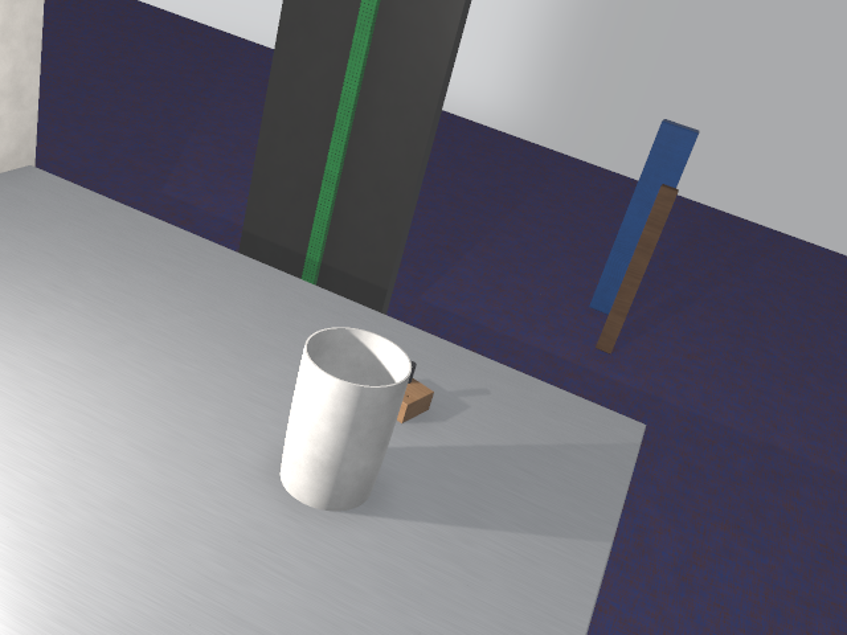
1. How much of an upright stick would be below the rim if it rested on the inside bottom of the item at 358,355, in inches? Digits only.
6.8
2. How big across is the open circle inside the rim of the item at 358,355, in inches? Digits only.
4.7
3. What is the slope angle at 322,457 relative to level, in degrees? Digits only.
88
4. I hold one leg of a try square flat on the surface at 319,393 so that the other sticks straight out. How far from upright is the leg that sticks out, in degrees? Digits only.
90
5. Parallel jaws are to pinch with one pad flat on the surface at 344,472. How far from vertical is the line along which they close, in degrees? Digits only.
88
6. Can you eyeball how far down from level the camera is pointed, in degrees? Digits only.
27
